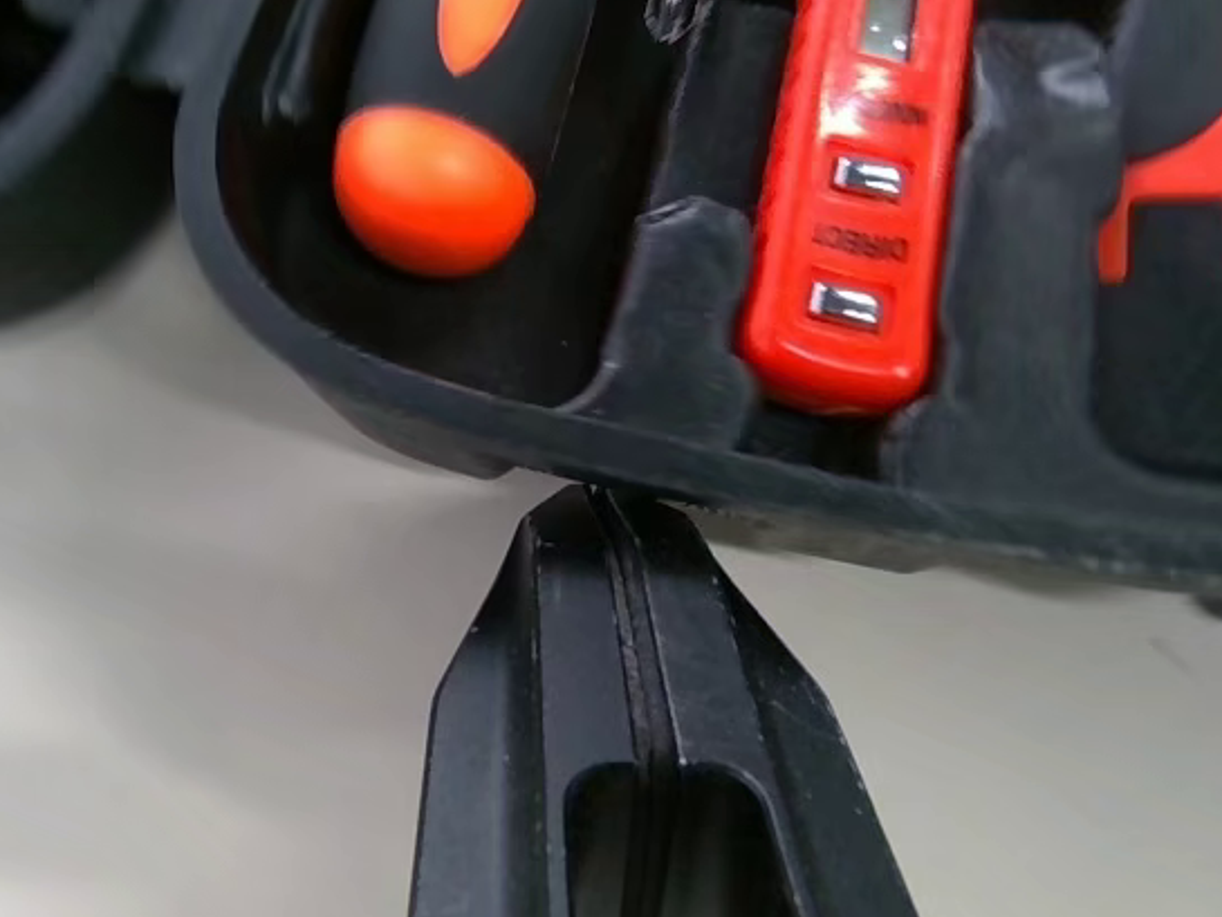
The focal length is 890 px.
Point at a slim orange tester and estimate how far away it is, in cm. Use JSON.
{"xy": [835, 337], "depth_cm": 9.0}
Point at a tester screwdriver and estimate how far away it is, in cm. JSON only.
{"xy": [476, 30], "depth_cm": 9.7}
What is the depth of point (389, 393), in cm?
7.8
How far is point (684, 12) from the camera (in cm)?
11.0
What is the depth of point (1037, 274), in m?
0.09
